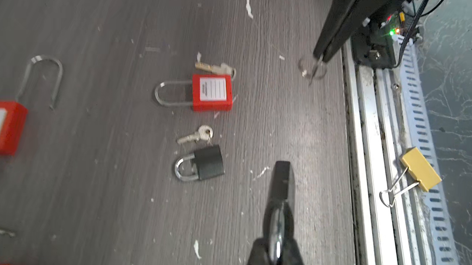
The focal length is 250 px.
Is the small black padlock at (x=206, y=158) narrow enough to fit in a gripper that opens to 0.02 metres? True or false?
False.
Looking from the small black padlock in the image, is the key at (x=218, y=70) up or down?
up
